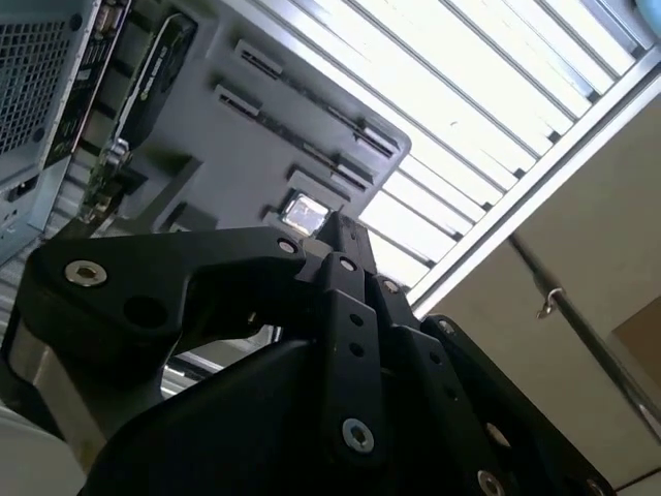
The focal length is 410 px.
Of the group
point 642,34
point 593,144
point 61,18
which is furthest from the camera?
point 593,144

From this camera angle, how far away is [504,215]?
1.281ft

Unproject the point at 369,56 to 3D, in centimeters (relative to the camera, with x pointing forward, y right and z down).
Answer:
(31.6, 3.1, -14.8)

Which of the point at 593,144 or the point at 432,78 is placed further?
the point at 593,144

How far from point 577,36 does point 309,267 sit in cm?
31.9

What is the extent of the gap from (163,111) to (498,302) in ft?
4.55

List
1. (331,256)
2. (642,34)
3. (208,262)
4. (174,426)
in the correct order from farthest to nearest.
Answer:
(642,34) > (331,256) > (208,262) > (174,426)

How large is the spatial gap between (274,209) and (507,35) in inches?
9.23

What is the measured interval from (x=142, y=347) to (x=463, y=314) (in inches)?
60.47

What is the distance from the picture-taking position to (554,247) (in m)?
1.32

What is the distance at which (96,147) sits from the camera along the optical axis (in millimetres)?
354

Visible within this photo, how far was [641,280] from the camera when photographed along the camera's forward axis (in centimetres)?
138.8

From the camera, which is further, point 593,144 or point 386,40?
point 593,144

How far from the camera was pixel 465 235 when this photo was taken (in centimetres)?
39.9

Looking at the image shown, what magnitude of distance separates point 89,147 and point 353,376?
370mm

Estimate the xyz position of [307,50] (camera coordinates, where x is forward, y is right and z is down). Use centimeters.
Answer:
(31.3, -1.7, -15.2)

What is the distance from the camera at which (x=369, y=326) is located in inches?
3.63

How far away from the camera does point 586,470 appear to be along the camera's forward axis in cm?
8.1

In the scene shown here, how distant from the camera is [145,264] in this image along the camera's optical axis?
8.0cm

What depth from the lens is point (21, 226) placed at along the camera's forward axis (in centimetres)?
37.0

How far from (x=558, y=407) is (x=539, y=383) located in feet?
0.64

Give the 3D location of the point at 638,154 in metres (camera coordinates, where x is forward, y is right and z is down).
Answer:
(1.157, 0.885, -0.266)

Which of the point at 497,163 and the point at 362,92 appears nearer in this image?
the point at 362,92
